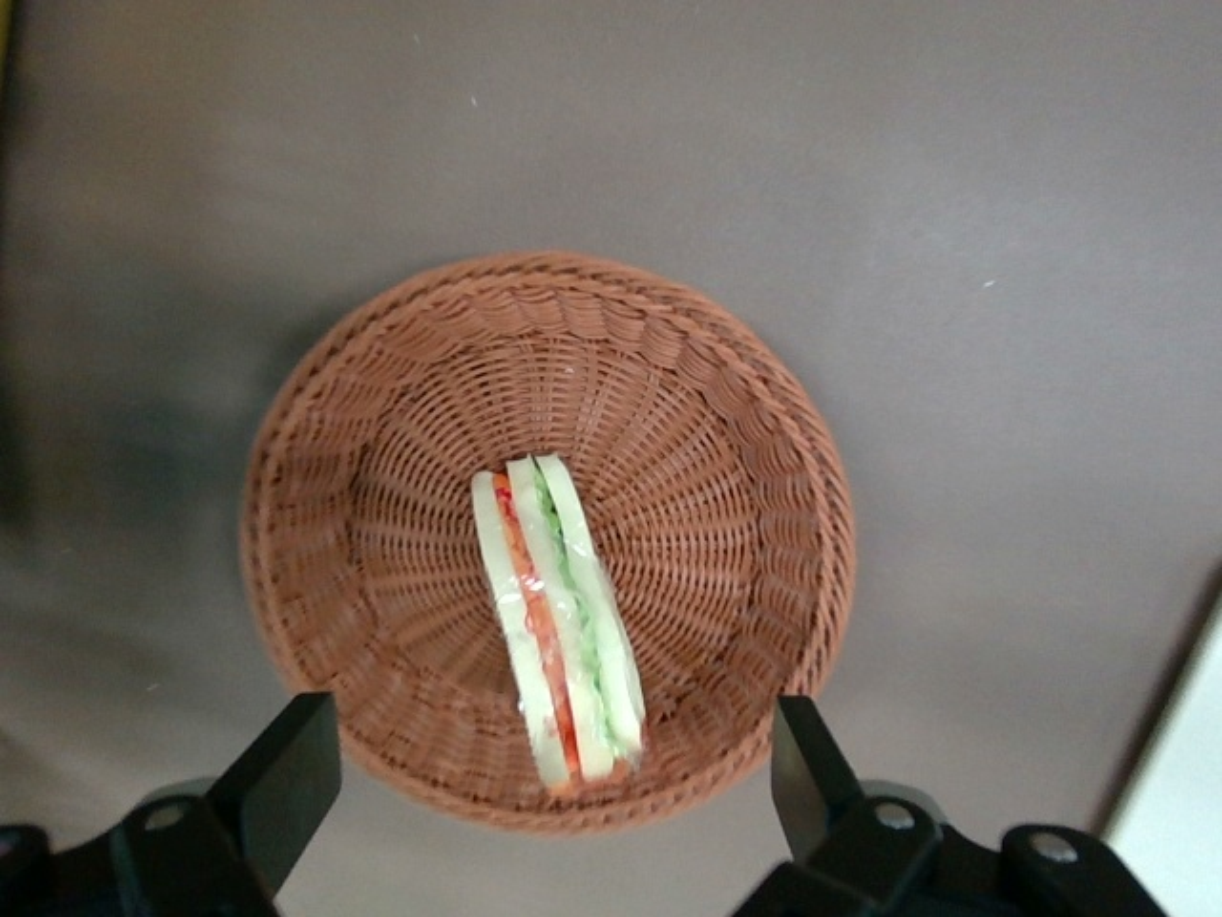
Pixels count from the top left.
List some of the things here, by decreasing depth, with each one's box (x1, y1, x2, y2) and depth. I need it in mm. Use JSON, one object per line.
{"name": "brown wicker basket", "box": [242, 252, 853, 833], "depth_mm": 379}
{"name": "wrapped sandwich", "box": [472, 455, 645, 795], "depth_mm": 304}

